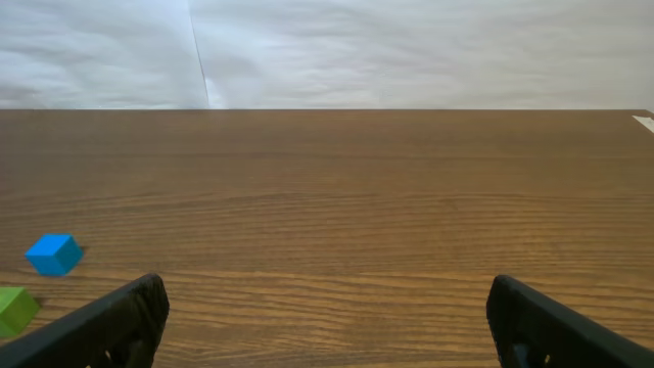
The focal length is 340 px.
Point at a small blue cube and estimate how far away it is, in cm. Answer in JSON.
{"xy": [53, 255], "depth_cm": 29.4}
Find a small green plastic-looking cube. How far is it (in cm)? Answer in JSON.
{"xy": [18, 306], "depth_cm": 25.5}
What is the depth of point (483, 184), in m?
0.42
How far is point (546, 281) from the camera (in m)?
0.29
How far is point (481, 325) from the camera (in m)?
0.26
